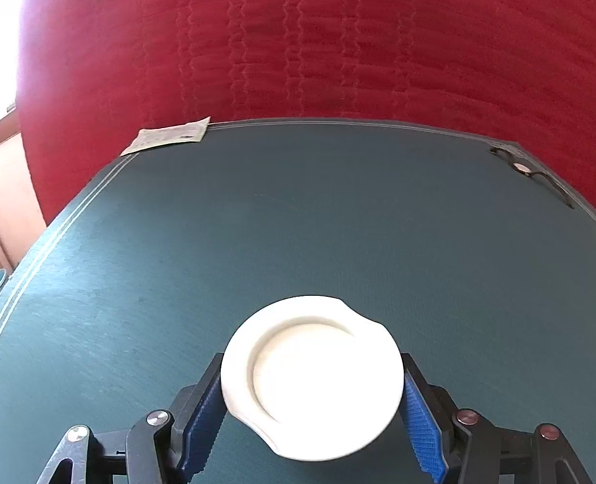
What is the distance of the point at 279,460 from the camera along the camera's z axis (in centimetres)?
11.1

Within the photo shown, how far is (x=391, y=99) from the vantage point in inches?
20.00

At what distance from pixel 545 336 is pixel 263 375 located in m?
0.196

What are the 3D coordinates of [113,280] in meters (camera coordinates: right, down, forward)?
(-0.152, 0.026, 0.211)

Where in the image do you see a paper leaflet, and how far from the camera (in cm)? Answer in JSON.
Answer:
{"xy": [166, 138], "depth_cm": 45.7}

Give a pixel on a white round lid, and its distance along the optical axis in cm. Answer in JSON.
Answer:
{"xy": [311, 377], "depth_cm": 10.6}

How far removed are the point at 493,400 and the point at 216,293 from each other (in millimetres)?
188

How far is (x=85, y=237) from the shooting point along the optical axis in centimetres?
26.1

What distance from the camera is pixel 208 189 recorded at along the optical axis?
1.030 ft

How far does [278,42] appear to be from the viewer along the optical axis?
456 millimetres

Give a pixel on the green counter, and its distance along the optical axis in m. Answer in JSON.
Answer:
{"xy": [313, 230], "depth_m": 0.249}

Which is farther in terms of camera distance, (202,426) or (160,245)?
(160,245)

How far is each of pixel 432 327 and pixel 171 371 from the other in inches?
6.33

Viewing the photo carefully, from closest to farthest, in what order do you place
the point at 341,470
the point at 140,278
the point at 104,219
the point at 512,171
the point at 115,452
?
the point at 115,452
the point at 341,470
the point at 140,278
the point at 104,219
the point at 512,171

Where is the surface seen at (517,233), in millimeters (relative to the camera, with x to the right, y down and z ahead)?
(223, -16, 248)

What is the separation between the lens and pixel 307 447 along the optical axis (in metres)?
0.084

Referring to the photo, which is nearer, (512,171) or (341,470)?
(341,470)

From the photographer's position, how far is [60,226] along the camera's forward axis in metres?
0.285

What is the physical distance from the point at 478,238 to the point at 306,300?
19.9 centimetres

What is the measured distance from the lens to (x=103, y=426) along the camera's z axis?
118 millimetres
